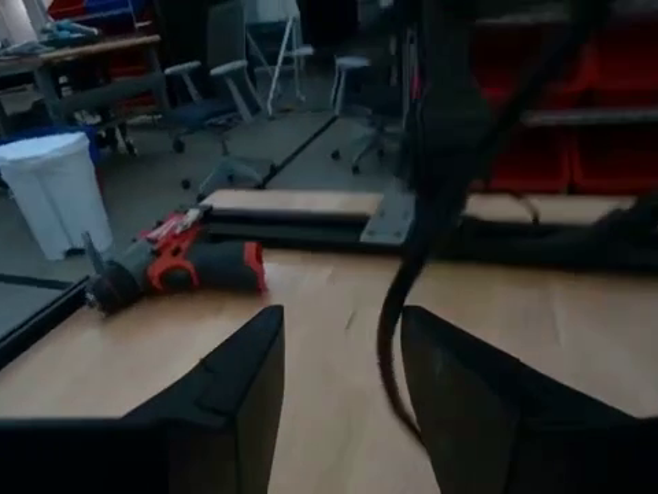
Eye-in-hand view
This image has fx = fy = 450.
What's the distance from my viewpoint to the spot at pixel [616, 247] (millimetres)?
449 mm
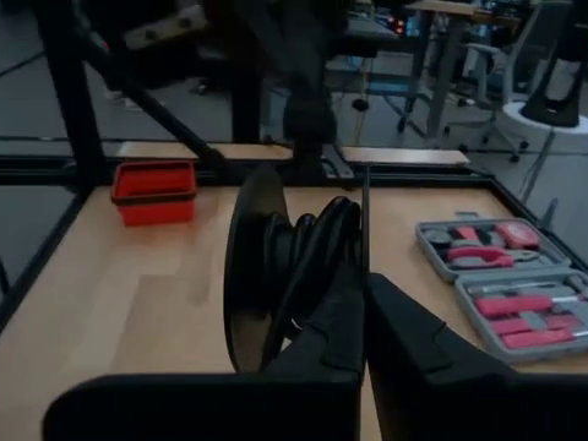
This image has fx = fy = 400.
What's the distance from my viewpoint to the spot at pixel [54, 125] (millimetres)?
2902 mm
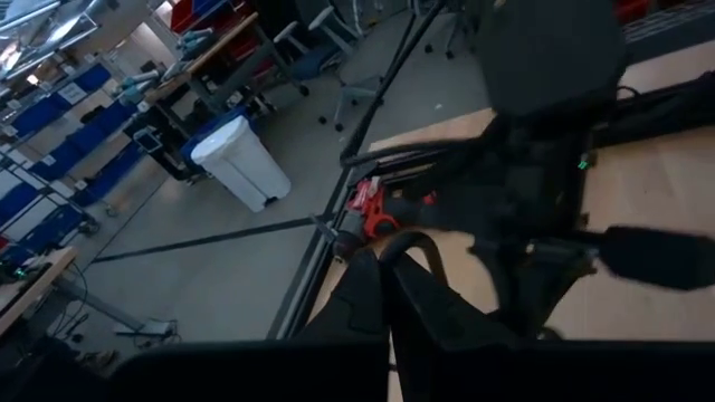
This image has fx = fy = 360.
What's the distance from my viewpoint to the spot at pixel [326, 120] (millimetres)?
3442 mm
